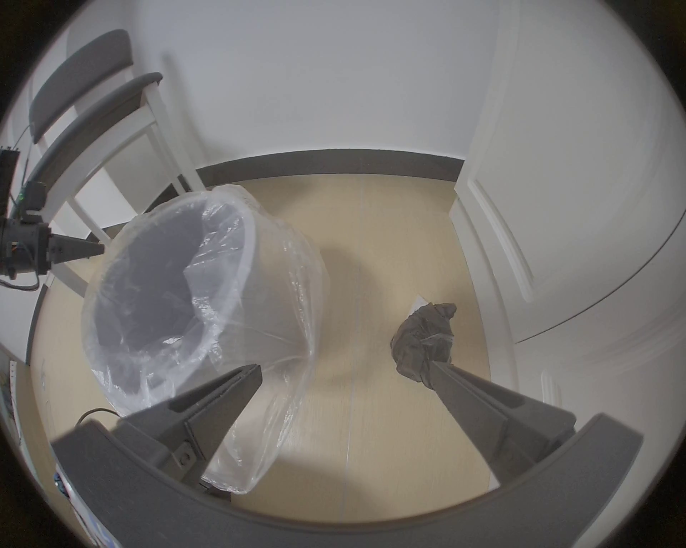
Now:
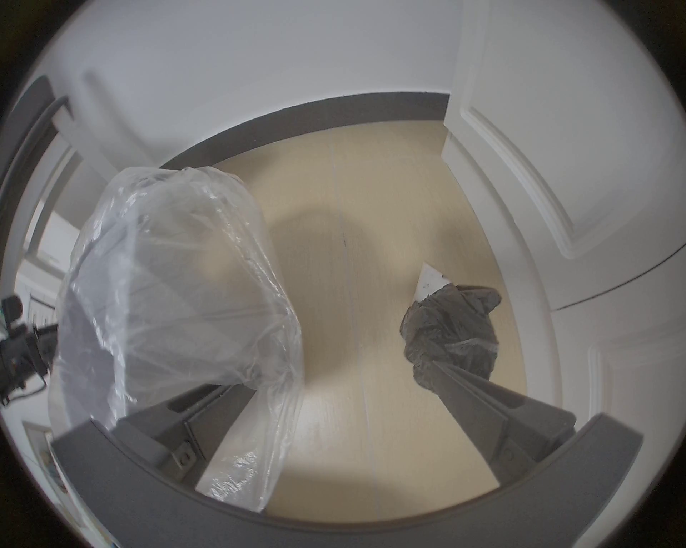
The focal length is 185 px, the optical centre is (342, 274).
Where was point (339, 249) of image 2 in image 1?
[353, 274]
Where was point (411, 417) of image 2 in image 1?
[388, 420]
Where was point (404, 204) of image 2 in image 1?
[411, 249]
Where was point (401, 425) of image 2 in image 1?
[379, 425]
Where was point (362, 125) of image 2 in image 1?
[389, 177]
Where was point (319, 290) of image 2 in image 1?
[331, 302]
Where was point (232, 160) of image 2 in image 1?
[274, 180]
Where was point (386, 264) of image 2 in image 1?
[388, 292]
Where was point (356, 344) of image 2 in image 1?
[353, 349]
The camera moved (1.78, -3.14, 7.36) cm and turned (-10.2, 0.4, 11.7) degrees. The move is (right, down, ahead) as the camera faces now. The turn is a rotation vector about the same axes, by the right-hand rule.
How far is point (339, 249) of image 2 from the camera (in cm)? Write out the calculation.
Match in image 1: (353, 274)
Lens distortion: small
Corrected for the turn = (353, 274) rotated by (10.2, -0.4, -11.7) degrees = (348, 239)
Parallax in y = 239 − 249 = -10 px
Pixels from centre = 239 − 274 = -35 px
Depth = (focal length × move down − pixels from centre × move ahead) ÷ parallax = (185 × (-3.14) − (-35) × 7.36) ÷ (-10) = (-580.9 − (-257.6)) ÷ (-10) = -323.3 ÷ (-10) = 32.3 cm
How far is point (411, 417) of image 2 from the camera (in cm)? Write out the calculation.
Match in image 1: (388, 420)
Lens distortion: too large to triangulate
Depth by eye ≈ 20.9 cm
